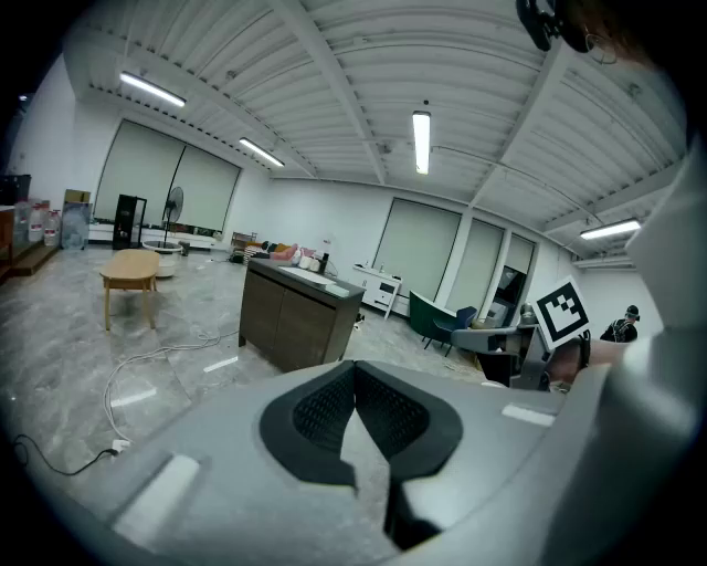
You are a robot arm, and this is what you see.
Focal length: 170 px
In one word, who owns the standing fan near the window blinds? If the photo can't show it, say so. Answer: Unknown
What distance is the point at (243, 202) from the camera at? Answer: ~430 cm
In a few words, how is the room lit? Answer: By bright ceiling tube lights
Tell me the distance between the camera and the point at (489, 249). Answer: ~306 cm
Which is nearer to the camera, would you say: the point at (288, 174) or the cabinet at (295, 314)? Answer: the cabinet at (295, 314)
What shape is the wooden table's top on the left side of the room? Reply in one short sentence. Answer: The tabletop is elongated with rounded ends.
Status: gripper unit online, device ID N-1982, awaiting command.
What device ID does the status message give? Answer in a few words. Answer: Device ID N-1982
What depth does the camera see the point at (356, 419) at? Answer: ~92 cm
